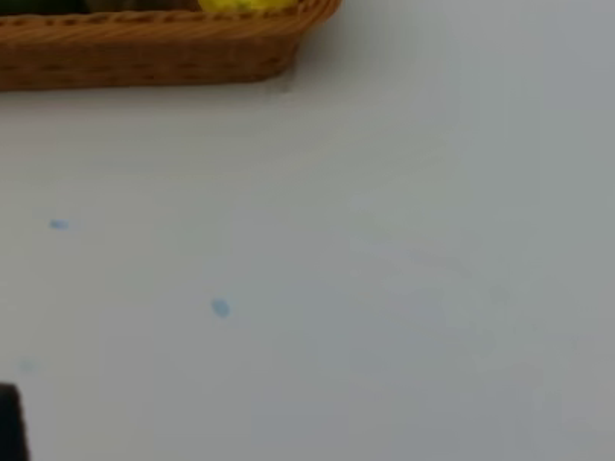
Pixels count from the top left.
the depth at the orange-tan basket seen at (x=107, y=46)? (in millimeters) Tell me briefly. Looks like 445 mm.
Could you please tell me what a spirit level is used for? It is used to check whether a surface is perfectly horizontal or vertical.
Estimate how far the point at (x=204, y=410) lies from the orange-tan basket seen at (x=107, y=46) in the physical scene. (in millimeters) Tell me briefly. approx 184 mm
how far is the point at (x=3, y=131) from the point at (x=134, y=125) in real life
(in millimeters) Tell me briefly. About 65 mm apart.
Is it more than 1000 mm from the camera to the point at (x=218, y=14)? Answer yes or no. No
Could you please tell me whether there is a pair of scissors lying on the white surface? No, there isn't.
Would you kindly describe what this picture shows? A mostly bare white surface with a few small blue marks is shown, with part of a brown wicker basket holding yellow and dark items at the top and a dark object at the lower left edge.
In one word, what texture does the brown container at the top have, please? Woven
